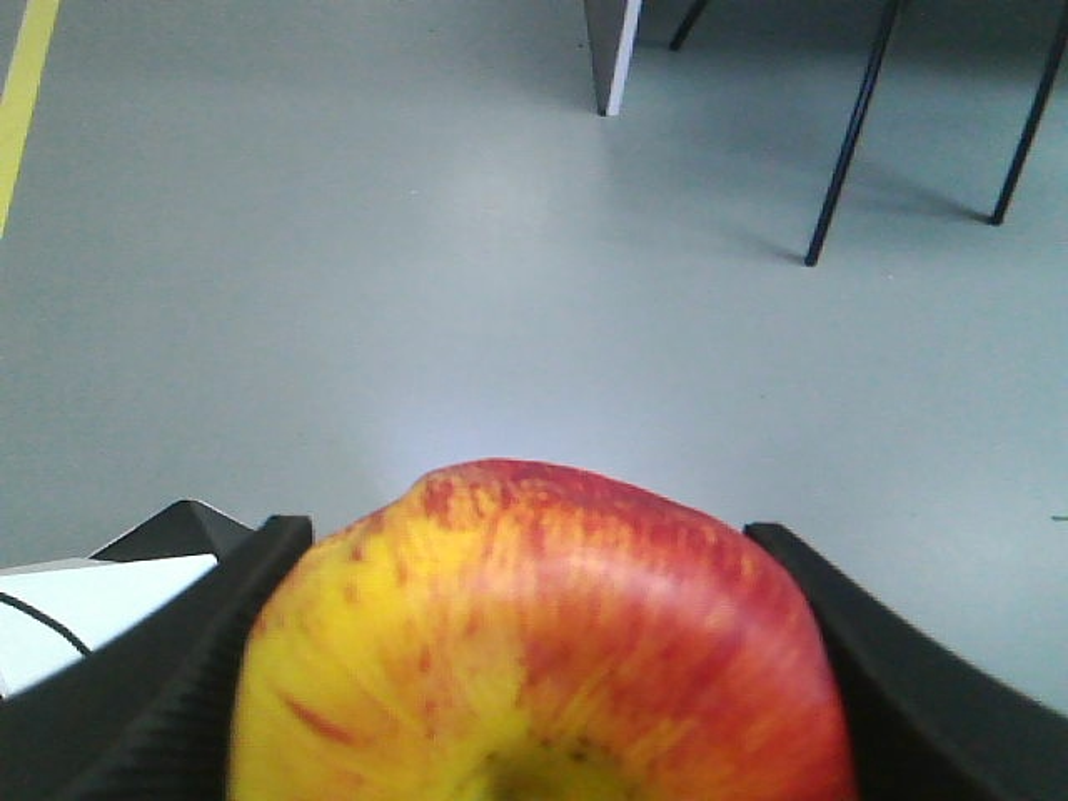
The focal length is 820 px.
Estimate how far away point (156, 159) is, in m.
1.379
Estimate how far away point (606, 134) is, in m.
1.470
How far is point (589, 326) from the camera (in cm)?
131.2
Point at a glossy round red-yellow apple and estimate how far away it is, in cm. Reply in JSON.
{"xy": [531, 629], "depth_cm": 7.8}
